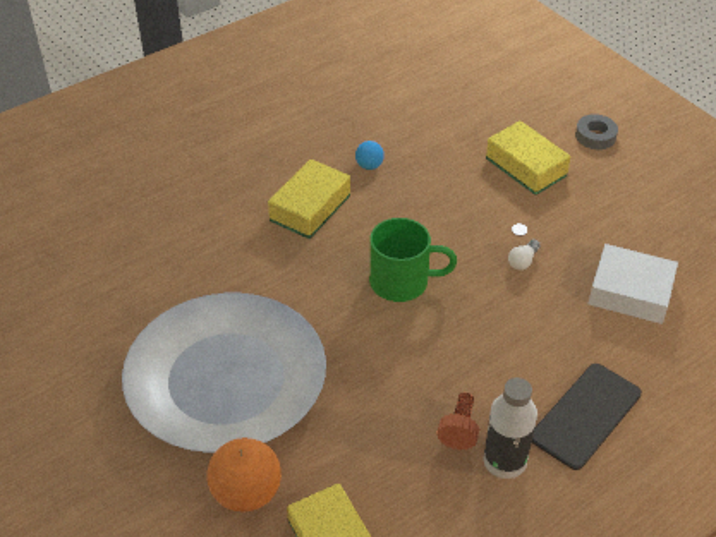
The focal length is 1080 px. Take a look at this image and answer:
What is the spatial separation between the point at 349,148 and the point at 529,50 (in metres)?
0.398

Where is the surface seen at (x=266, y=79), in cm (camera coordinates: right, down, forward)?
(-14.7, -30.6, 176.3)

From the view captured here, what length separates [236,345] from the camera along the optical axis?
1.374 m

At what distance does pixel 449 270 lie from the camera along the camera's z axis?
142.6 cm

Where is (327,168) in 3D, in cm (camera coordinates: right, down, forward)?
(-4.4, -14.3, 155.3)

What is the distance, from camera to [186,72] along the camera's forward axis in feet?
5.820

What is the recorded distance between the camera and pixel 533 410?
1177 millimetres

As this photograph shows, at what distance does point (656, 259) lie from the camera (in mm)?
1435

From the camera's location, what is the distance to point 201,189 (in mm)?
1581

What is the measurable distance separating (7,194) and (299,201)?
42.7cm

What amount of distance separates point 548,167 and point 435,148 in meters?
0.186

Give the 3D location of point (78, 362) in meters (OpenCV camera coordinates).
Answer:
(-0.349, 0.118, 1.361)

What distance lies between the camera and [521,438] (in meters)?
1.184

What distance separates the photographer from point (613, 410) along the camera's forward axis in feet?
4.258

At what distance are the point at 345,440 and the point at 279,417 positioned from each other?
8.4 cm

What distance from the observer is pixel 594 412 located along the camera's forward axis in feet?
4.252
